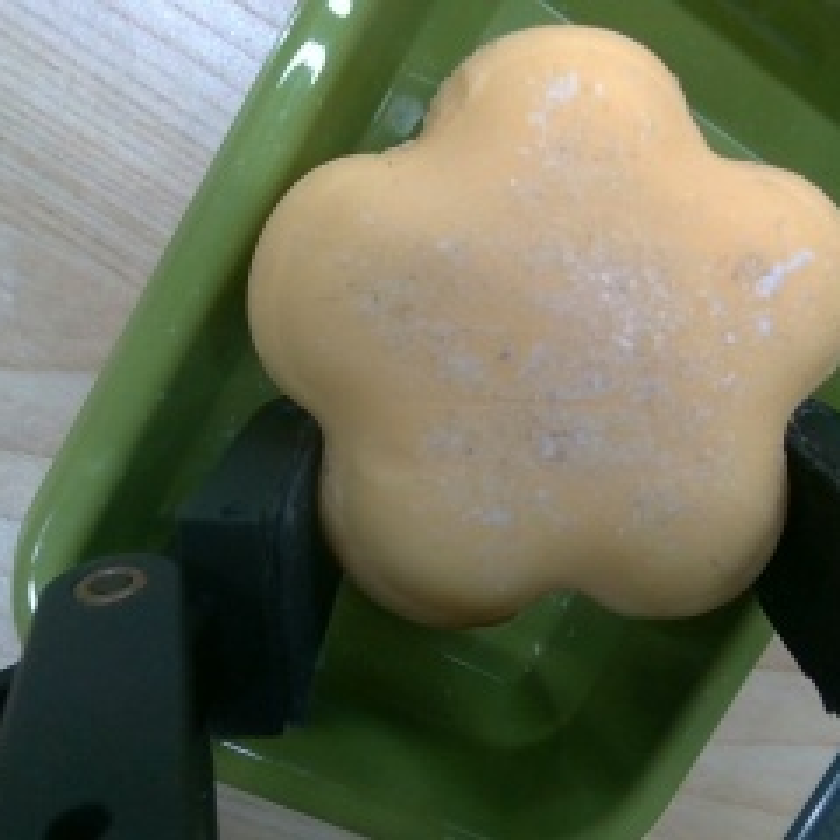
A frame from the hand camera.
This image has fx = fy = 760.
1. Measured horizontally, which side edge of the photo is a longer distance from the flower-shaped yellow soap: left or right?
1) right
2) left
2)
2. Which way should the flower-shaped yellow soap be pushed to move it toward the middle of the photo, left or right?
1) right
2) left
2)
